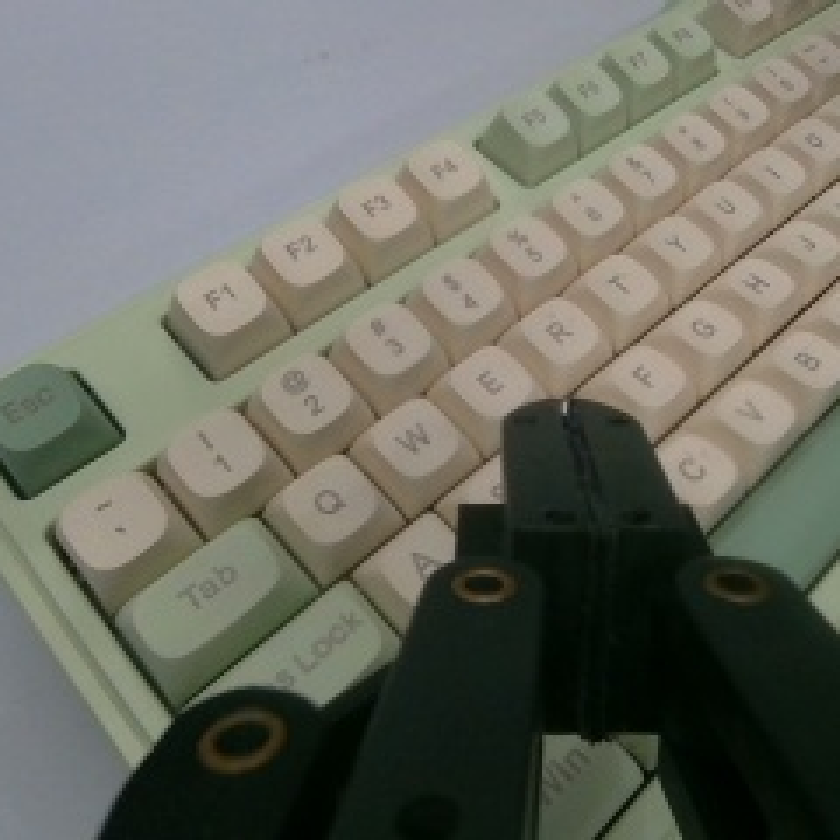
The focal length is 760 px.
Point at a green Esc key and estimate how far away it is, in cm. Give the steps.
Pixel: (47, 428)
Edge pixels: (13, 375), (73, 470)
Size in pixels = √((73 - 13)² + (470 - 375)²) = 112 px
True size ≈ 1.9 cm
Depth = focal length · true size / size in pixels = 760 · 1.9 / 112 = 12.9 cm
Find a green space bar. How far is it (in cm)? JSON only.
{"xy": [806, 512], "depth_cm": 13.6}
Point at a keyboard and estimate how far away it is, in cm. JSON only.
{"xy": [747, 236], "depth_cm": 17.4}
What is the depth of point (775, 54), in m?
0.21
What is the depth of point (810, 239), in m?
0.17
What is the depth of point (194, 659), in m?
0.12
